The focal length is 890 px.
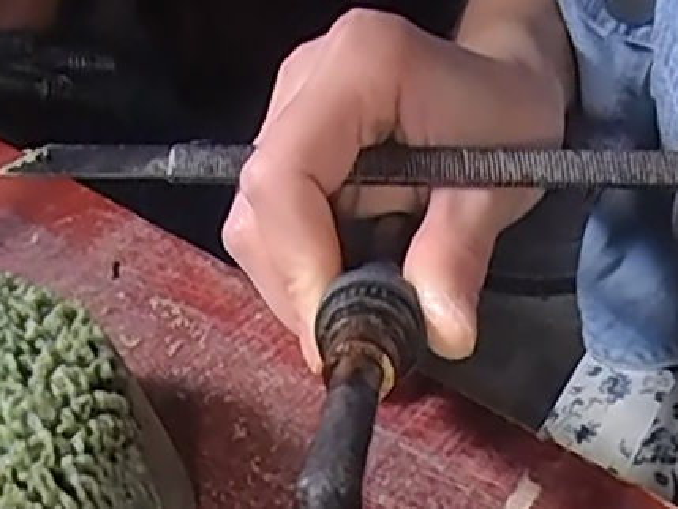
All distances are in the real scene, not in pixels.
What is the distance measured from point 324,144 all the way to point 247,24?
1.595m

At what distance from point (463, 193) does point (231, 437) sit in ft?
0.250

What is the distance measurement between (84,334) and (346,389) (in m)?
0.057

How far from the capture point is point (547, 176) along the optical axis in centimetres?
20.0

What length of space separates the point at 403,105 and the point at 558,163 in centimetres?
3.7

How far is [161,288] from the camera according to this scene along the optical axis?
0.814 feet

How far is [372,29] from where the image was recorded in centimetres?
19.9

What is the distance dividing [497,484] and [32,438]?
93 millimetres

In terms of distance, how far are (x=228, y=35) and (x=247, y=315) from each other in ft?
4.910

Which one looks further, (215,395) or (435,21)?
(435,21)

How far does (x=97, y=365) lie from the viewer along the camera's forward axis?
16.3 centimetres

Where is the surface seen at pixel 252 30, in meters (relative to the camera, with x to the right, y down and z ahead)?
(-0.169, -0.436, 1.731)

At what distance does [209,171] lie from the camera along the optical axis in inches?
8.01

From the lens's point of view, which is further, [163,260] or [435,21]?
[435,21]

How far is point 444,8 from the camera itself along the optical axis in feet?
5.854

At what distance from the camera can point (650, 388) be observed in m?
0.363

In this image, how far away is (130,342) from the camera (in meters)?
0.232

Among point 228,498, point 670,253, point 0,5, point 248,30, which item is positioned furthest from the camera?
point 248,30

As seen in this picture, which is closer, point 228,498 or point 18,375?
point 18,375

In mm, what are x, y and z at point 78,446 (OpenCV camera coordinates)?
(-43, 32, 146)

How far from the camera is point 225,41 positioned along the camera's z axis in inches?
65.05

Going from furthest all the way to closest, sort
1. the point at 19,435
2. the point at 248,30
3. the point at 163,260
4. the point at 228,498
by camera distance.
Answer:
the point at 248,30
the point at 163,260
the point at 228,498
the point at 19,435

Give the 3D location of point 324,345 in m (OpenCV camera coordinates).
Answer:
(-0.003, 0.018, 0.173)
